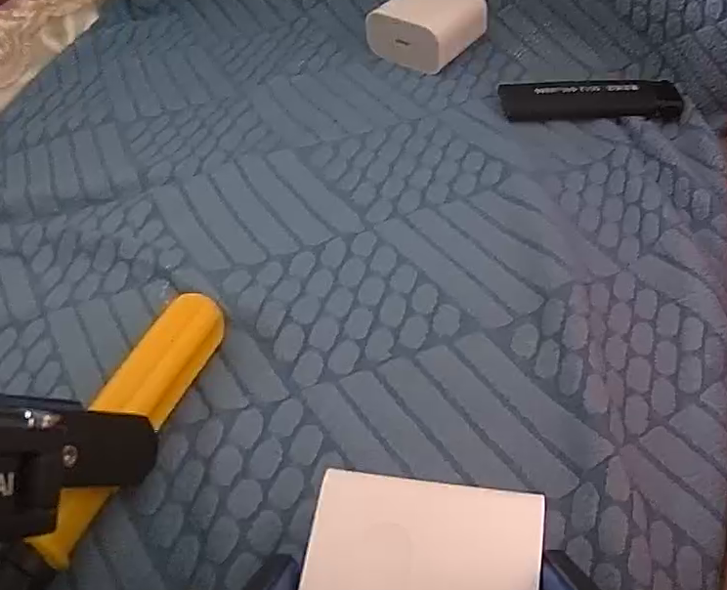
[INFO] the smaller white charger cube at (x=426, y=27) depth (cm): 32
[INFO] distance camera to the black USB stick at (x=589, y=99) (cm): 31
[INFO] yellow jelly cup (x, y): Not in this picture
